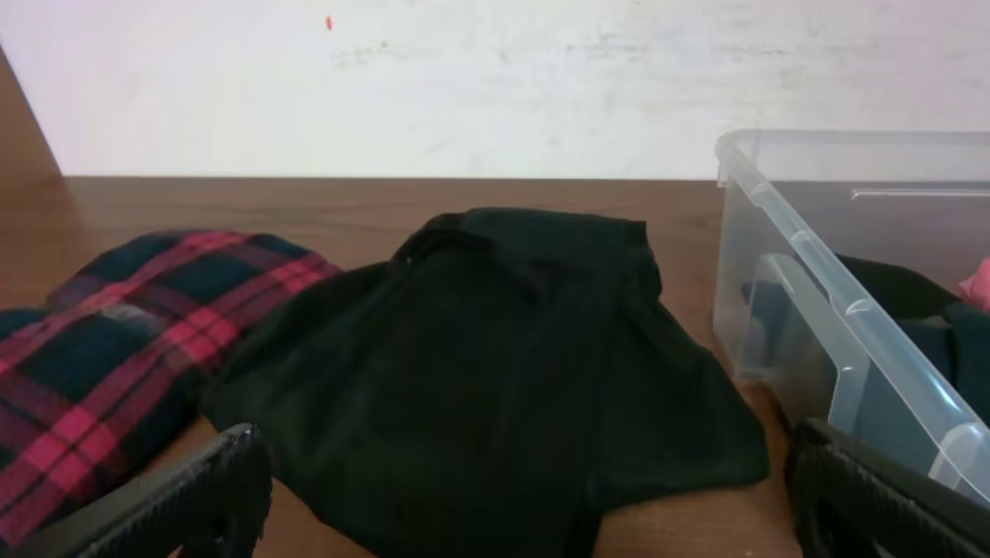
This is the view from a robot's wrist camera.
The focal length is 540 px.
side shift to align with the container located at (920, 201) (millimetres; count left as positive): -269
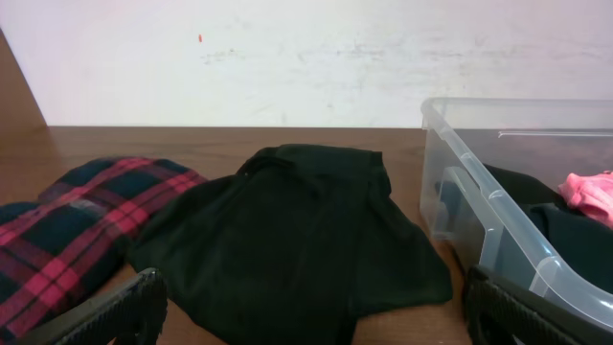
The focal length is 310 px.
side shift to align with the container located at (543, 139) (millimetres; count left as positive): -274
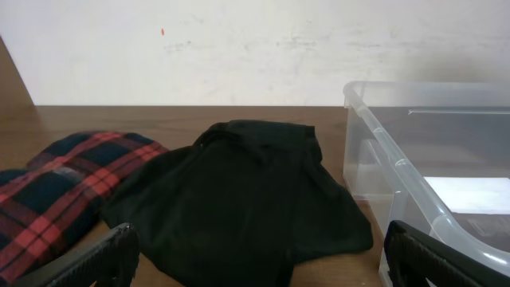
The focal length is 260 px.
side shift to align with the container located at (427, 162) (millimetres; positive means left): -262
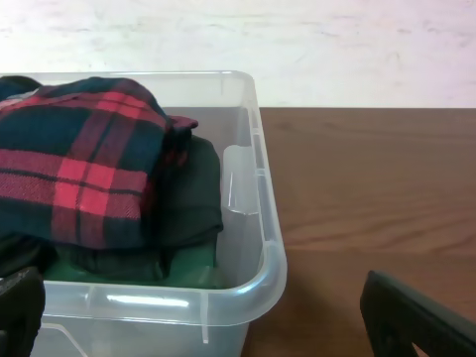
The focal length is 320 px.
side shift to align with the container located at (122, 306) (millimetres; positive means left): +31
